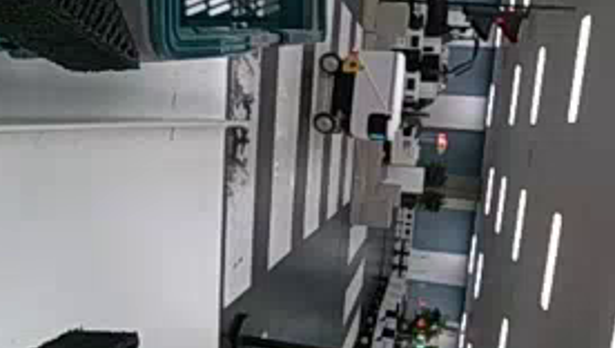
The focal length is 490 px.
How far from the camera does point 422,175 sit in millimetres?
11007

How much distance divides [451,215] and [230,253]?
9.636 meters

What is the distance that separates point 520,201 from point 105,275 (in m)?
8.800

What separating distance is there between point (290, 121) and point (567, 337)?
393.6 cm

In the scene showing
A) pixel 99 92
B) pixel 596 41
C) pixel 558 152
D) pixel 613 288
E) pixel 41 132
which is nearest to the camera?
pixel 41 132

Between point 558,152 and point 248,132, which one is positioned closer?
point 248,132

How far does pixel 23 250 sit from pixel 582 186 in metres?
5.891

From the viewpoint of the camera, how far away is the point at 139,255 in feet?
1.628

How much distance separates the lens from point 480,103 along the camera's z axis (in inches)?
439.58

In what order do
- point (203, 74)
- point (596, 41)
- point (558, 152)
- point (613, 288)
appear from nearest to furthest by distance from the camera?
point (203, 74) < point (613, 288) < point (596, 41) < point (558, 152)

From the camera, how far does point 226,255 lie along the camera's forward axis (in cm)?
263.4

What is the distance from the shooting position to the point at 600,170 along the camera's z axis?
4765 millimetres

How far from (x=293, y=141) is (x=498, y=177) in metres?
7.948

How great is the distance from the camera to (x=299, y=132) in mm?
3846

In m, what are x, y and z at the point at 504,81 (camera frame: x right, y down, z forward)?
(4.239, -1.980, 10.415)

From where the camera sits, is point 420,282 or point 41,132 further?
point 420,282

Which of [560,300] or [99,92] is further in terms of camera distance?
[560,300]

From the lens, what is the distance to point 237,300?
2839 millimetres

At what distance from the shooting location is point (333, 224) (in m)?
5.605

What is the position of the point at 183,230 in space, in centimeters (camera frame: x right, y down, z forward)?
(-14.9, 6.9, 58.5)

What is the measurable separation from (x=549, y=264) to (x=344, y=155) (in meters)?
2.989

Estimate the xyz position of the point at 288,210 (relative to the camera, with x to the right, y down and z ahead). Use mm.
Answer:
(-143, 286, 3706)

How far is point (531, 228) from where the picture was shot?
289.80 inches
